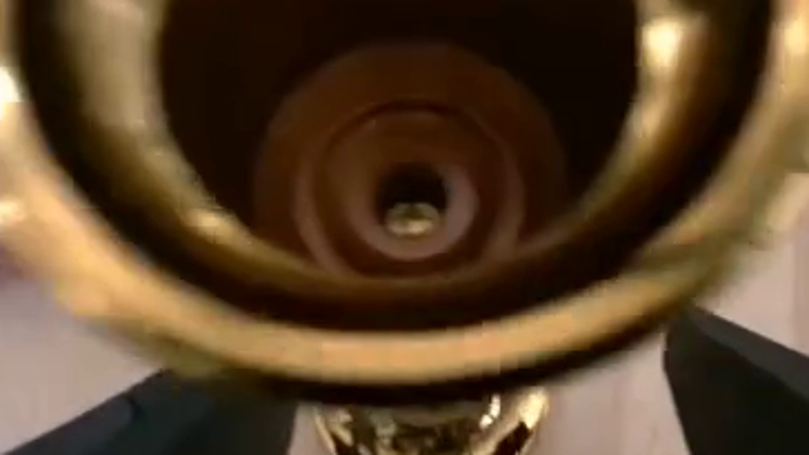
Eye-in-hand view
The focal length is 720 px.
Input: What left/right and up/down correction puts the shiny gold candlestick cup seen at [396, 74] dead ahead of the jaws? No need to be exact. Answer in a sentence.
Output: I'd say 0.01 meters to the left and 0.04 meters up.
